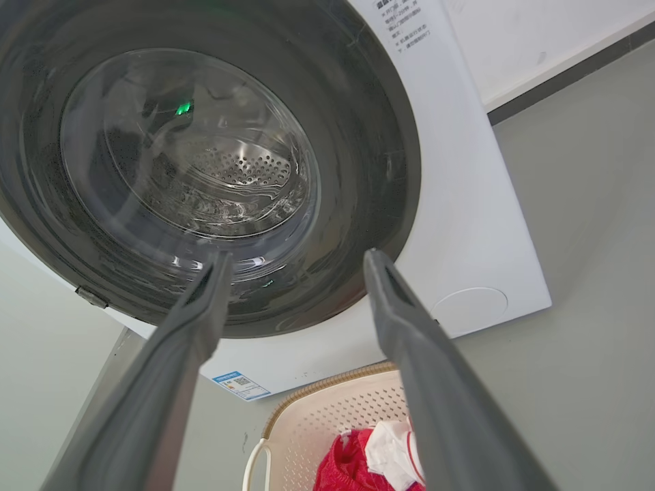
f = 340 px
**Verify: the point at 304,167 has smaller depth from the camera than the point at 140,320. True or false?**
true

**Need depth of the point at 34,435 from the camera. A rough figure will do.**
approximately 0.94 m

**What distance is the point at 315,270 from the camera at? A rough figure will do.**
approximately 0.43 m

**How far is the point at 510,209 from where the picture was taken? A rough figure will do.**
approximately 0.42 m

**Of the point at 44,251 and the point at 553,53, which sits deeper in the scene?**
the point at 553,53

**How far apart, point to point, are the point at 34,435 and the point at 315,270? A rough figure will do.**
approximately 1.18 m

